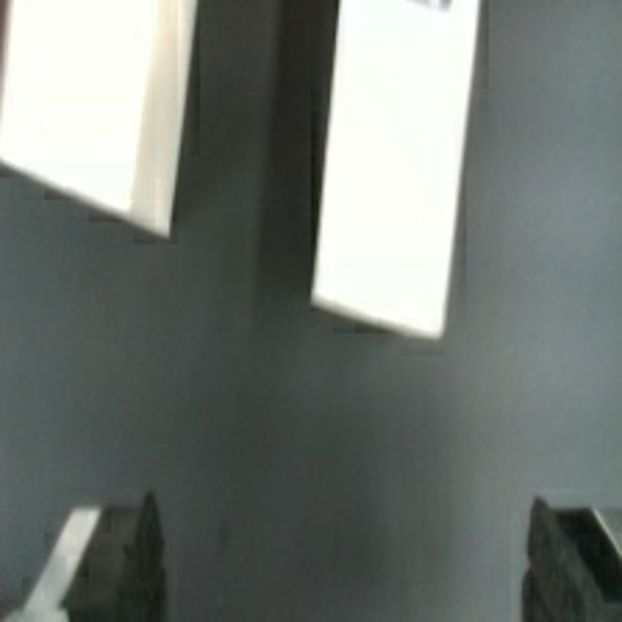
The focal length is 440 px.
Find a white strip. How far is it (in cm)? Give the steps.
Location: (404, 68)
Opposite edges: (330, 154), (459, 169)
Size in the image = sqrt((459 - 330)**2 + (169 - 154)**2) = 130 px
True size ~ 3.0 cm
Depth = focal length * true size / size in the image = 440 * 3.0 / 130 = 10.2 cm
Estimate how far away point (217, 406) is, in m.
0.13
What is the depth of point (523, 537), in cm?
13.3
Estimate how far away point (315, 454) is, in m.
0.13
